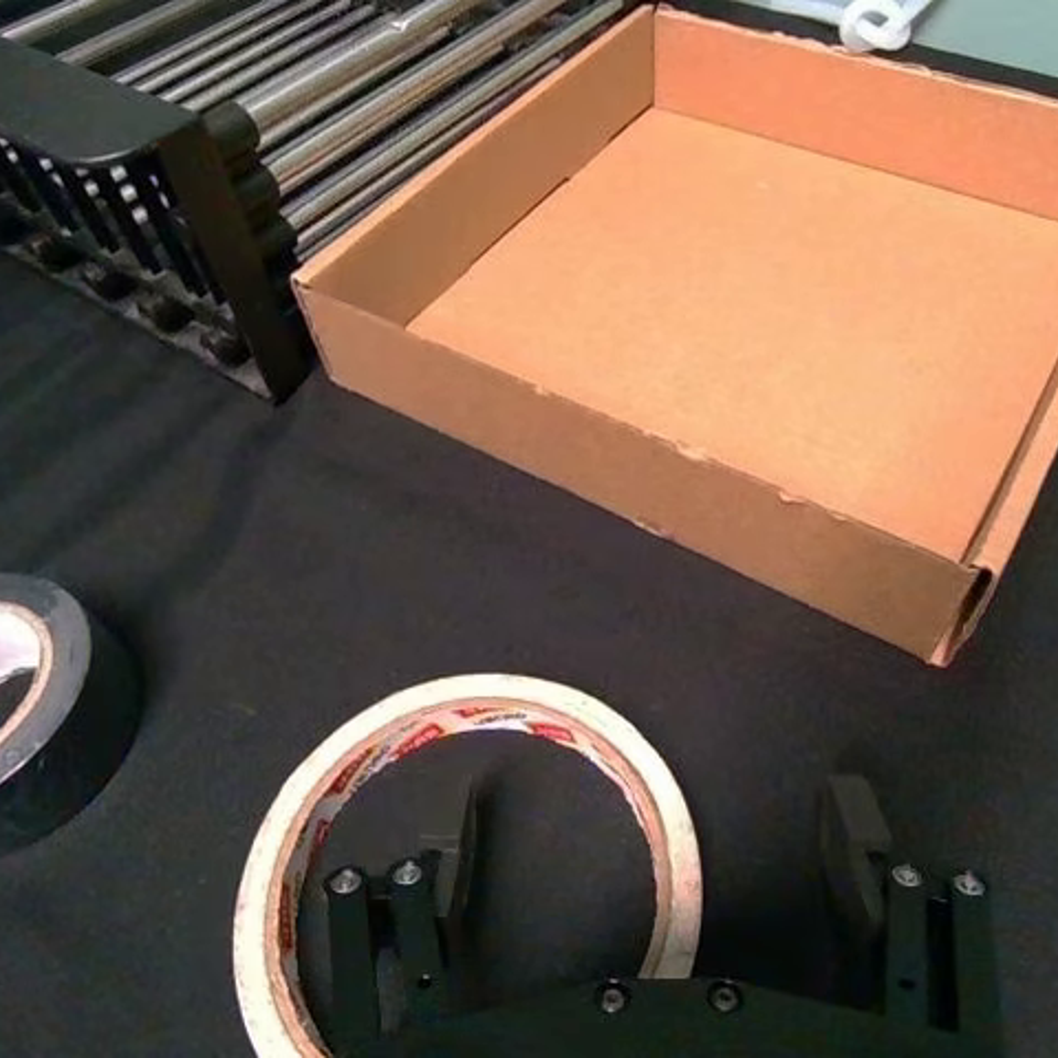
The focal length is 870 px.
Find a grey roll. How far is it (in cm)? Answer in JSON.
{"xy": [62, 710], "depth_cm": 18.2}
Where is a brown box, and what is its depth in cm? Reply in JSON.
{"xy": [635, 472], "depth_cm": 21.6}
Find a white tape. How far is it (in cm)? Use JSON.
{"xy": [569, 724], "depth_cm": 19.6}
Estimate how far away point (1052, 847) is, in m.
0.179
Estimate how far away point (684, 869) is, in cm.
17.4
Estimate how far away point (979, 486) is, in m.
0.237
